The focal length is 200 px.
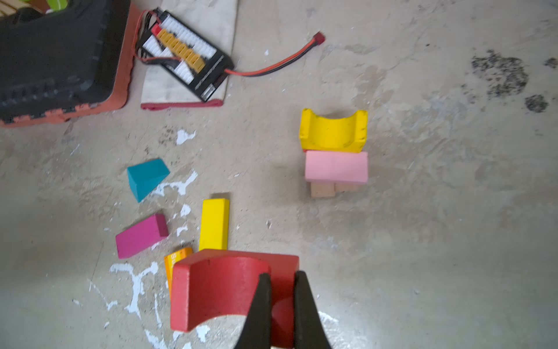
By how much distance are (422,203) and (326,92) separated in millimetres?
160

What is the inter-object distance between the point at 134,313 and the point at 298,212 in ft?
0.744

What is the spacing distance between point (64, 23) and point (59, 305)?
15.07 inches

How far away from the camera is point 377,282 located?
19.3 cm

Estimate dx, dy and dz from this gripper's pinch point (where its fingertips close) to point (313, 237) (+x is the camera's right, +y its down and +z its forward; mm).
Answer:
(39, 15, 119)

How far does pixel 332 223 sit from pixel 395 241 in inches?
2.44

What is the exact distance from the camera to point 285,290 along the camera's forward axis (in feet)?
0.278

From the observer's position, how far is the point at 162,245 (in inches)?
9.75

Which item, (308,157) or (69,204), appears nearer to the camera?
(308,157)

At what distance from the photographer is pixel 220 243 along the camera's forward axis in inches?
8.59

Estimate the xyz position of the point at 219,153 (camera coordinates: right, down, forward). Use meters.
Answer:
(-0.078, -0.025, 0.261)

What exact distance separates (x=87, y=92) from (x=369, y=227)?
39.6 centimetres

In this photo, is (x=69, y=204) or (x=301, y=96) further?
(x=69, y=204)

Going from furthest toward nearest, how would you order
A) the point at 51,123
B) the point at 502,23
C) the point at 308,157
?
the point at 51,123, the point at 502,23, the point at 308,157

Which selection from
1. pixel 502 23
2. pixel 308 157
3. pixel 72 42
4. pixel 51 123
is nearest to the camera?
pixel 308 157

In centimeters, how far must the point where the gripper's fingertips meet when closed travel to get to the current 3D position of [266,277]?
0.9

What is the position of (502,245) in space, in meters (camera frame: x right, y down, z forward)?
(0.206, 0.062, 0.180)

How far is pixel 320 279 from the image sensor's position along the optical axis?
0.203m

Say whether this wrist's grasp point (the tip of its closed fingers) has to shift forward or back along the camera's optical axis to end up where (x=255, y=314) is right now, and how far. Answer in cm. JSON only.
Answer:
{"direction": "back", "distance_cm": 2.5}

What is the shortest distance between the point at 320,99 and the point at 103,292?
0.359 metres

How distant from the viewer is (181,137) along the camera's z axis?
28.0 cm

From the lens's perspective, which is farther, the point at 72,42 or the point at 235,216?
the point at 72,42

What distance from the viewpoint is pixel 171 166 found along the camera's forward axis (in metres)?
0.272

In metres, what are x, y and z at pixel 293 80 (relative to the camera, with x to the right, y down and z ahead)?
(0.020, -0.117, 0.265)

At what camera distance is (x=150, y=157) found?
0.282 meters

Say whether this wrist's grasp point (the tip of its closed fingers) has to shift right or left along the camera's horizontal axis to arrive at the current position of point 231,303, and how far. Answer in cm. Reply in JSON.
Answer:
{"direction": "left", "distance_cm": 2.4}

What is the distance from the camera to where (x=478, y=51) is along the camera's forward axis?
22.5 centimetres
